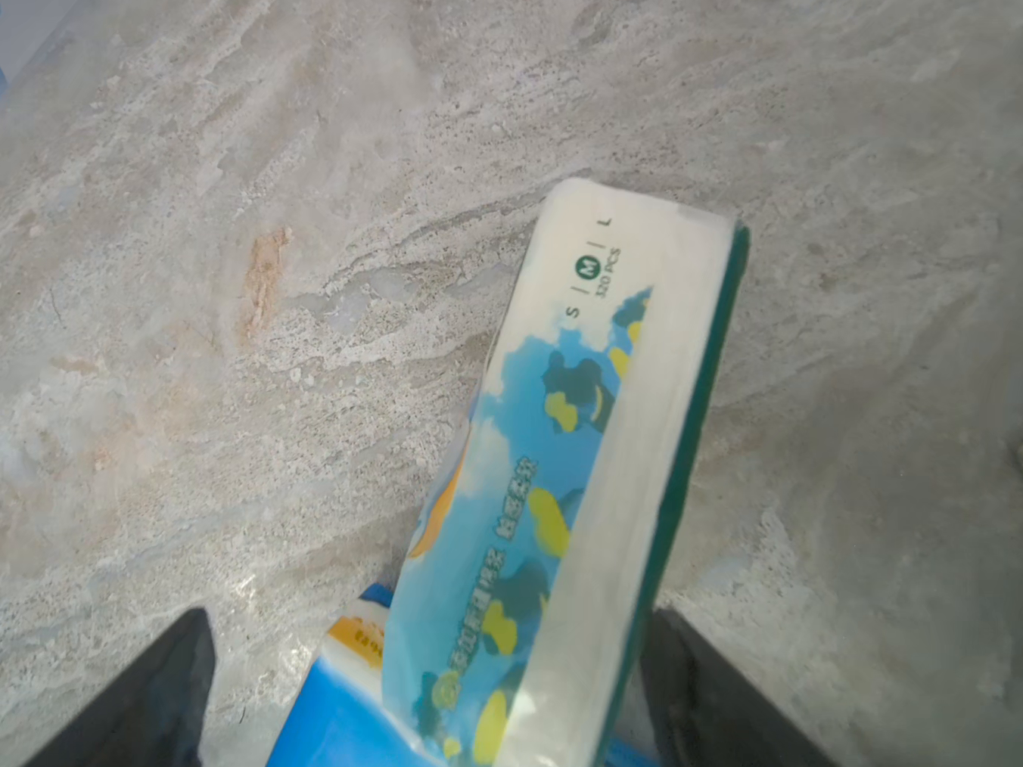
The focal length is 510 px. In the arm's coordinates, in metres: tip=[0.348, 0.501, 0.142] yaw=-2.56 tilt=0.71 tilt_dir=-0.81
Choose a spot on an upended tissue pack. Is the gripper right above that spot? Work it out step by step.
Upended tissue pack: pixel (570, 445)
Going straight down, the gripper lands at: (486, 551)
Gap right in the image: about 0.028 m
Gap up in the image: about 0.035 m
Image right, in the arm's axes = (cos(yaw), sin(yaw)) = (cos(-2.56), sin(-2.56)) = (-0.836, -0.549)
Image up, in the arm's axes = (-sin(yaw), cos(yaw)) = (0.549, -0.836)
Move = gap right * image right + gap up * image up = 0.028 * (-0.836, -0.549) + 0.035 * (0.549, -0.836) = (-0.004, -0.045) m
Goal = tip + move = (0.348, 0.501) + (-0.004, -0.045) = (0.344, 0.456) m
Distance to move = sqrt((-0.004)^2 + (-0.045)^2) = 0.045 m
Lined up (within 0.02 m)? 0.045 >= 0.02, so no
